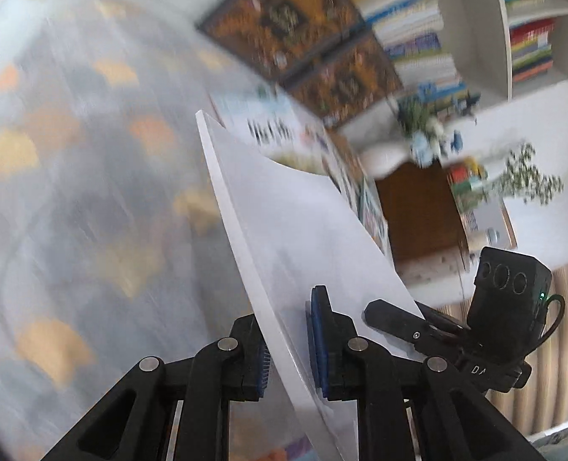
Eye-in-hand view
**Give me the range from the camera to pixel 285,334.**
About 4 inches.

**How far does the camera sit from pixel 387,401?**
About 2 inches.

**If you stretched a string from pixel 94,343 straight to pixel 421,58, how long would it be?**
About 31 inches.

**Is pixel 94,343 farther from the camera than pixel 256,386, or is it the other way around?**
Pixel 94,343.

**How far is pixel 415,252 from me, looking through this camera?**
About 27 inches.

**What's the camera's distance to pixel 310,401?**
About 3 inches.

